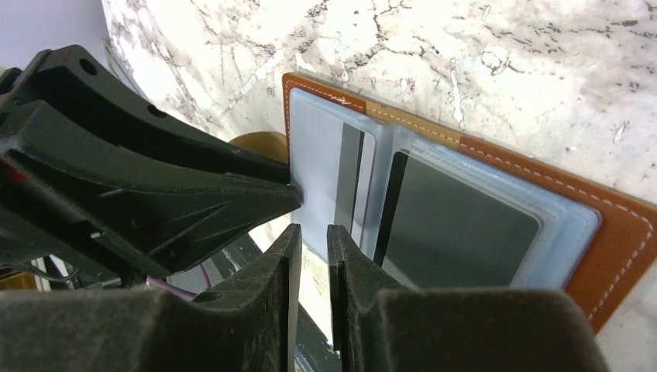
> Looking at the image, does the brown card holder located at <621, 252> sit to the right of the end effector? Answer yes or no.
yes
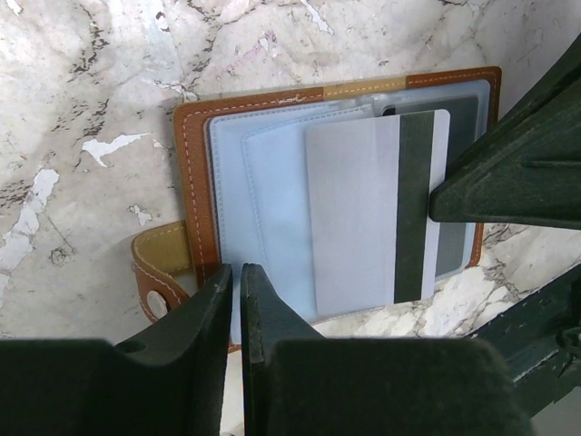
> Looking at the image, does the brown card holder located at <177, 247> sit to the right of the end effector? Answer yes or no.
no
